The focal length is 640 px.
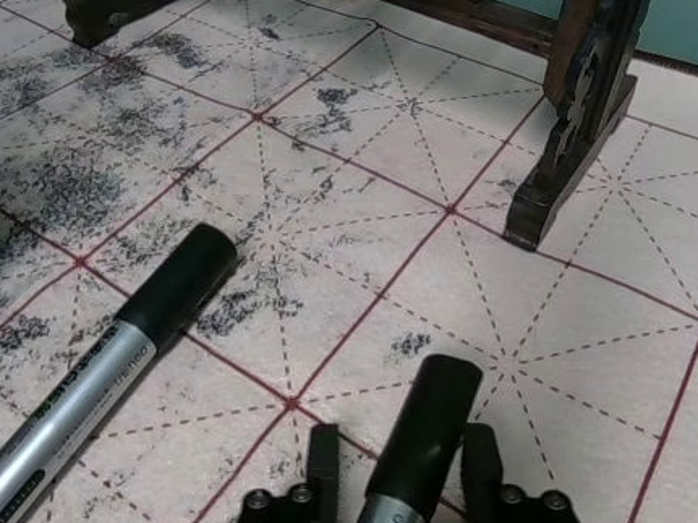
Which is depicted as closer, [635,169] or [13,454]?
[13,454]

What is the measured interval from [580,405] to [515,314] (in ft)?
0.12

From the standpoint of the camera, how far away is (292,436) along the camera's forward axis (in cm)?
19.3

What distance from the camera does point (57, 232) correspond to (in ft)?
0.81

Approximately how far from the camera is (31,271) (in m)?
0.24

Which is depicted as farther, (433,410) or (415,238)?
(415,238)

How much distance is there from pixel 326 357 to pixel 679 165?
172 millimetres

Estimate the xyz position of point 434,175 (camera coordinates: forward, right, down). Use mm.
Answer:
(263, 36, -36)

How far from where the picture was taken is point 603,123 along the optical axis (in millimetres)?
240

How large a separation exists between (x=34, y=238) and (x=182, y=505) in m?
0.12

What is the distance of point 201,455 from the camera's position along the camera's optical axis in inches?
7.48

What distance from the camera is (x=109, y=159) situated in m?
0.27

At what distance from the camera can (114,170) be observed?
0.27m

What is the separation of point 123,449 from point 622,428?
14.9 cm

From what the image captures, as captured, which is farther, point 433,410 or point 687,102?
point 687,102

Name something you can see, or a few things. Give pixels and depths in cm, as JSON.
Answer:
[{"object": "marker", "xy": [428, 418], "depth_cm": 17.8}]

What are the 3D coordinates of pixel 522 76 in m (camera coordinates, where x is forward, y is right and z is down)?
(0.307, 0.085, -0.091)

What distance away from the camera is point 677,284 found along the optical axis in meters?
0.22
